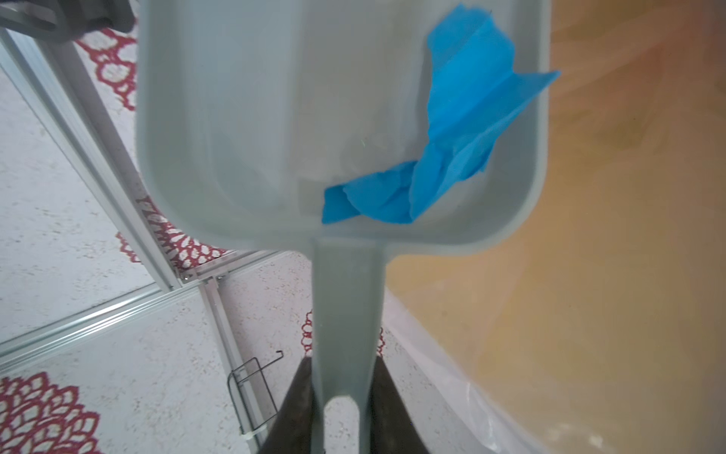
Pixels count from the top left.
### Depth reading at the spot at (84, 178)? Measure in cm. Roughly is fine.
30 cm

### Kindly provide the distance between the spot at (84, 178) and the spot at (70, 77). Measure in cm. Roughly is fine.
11 cm

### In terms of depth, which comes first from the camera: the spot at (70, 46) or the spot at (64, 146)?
the spot at (70, 46)

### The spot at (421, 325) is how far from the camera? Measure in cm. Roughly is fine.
12 cm

